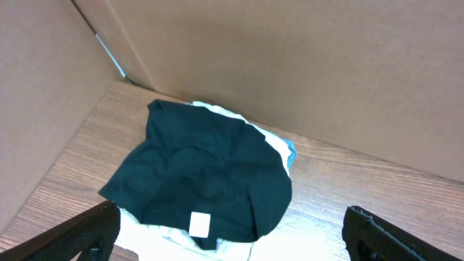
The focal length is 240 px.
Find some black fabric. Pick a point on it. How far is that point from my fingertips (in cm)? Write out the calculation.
Where the fingertips would meet: at (230, 214), depth ~ 9.5 cm
Black fabric: at (204, 167), depth ~ 37.9 cm
Forward = object depth - fingertip depth = 37.9 - 9.5 = 28.4 cm
Right of the fingertips ~ -4.5 cm
Down from the fingertips ~ 2.5 cm
Distance = sqrt(forward**2 + right**2 + down**2) = sqrt(28.4**2 + (-4.5)**2 + 2.5**2) = 28.9 cm
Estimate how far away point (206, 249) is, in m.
0.34
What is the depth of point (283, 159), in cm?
42.9
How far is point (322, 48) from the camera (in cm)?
30.1
